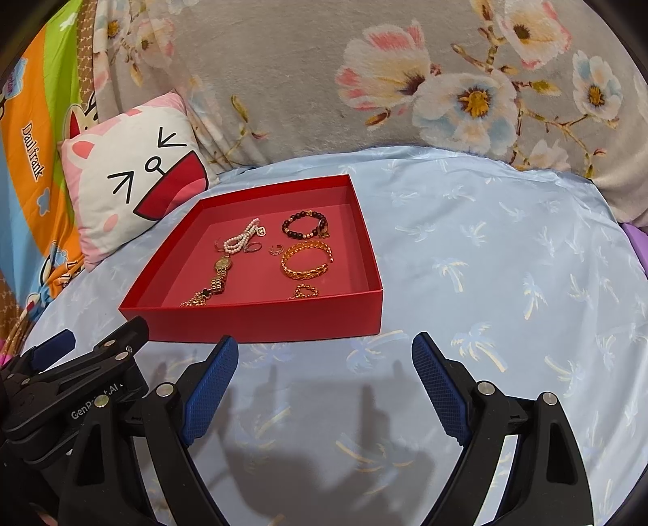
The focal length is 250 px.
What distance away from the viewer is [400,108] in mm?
385

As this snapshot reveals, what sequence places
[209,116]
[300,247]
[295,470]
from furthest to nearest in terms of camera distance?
[209,116], [300,247], [295,470]

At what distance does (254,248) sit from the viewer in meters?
0.311

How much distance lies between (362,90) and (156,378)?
1.724 feet

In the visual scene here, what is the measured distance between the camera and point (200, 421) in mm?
65

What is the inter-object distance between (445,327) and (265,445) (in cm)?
16.6

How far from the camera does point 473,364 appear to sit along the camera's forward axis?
0.522ft

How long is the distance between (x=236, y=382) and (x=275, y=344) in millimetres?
46

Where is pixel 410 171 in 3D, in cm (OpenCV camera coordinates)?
(14.4, -17.0, 38.2)

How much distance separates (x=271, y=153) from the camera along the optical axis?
516 mm

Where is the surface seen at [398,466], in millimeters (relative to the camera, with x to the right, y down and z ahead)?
(45, 119, 115)

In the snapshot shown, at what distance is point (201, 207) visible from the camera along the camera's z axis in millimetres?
359

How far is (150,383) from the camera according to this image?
0.560 ft

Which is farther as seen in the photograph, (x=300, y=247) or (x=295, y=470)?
(x=300, y=247)

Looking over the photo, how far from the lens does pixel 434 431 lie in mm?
128

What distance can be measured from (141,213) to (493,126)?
718 millimetres

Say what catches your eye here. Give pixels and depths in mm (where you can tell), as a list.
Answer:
- gold bangle (305, 261)
- pearl bracelet (241, 236)
- dark bead bracelet (303, 225)
- grey floral blanket (365, 73): 341 mm
- gold watch (220, 271): 275 mm
- shallow red box (258, 319): 178 mm

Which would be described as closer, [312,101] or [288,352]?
[288,352]
